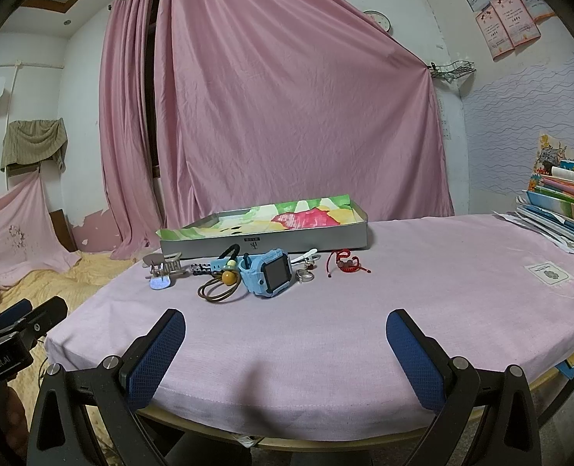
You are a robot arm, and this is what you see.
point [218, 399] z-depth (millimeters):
116
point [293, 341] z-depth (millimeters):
168
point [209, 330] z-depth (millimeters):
187
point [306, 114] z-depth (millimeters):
1096
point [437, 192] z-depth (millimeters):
1091
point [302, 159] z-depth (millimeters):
1138
